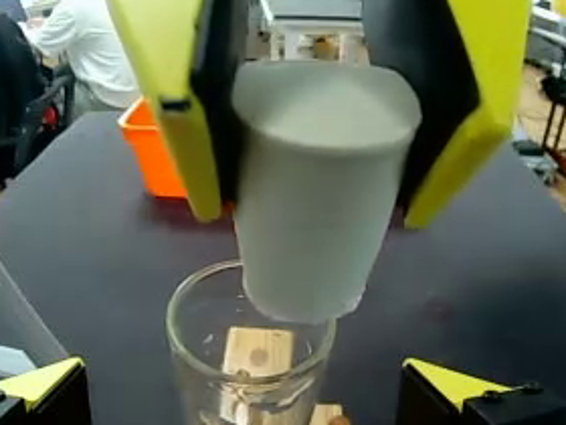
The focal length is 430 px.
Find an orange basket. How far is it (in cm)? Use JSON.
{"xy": [142, 128], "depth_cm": 40.4}
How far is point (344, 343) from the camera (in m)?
0.294
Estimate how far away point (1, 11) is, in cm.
178.1
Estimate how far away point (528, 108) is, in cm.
285.9
